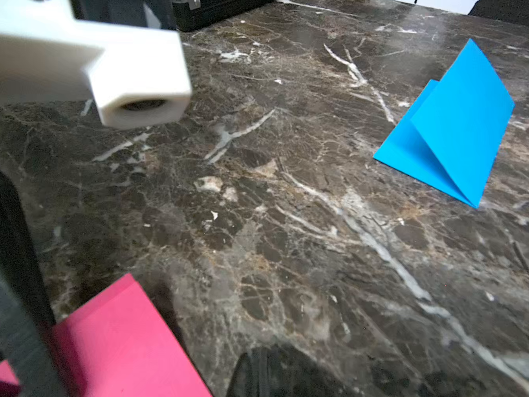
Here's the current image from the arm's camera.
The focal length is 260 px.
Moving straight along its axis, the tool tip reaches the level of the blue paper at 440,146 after 8.1 cm.
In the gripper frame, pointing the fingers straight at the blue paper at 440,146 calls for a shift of 10.0 cm right and 5.3 cm up.
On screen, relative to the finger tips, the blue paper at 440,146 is higher.
